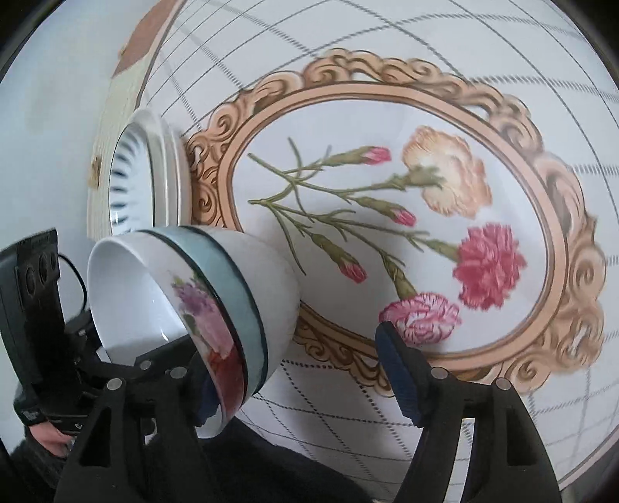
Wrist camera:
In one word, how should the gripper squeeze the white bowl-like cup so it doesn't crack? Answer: Gently
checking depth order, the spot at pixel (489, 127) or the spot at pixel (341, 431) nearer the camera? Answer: Looks like the spot at pixel (489, 127).
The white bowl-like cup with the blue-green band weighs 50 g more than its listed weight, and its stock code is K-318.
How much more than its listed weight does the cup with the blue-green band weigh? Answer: It weighs 50 g more than its listed weight.
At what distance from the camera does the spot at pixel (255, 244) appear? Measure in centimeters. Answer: Maybe 13.0 centimetres.
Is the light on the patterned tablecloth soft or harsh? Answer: Soft and fairly even
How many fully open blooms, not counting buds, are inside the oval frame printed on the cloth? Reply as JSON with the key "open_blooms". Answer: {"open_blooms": 3}
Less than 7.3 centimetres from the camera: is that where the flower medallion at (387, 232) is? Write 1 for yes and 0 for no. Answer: 0
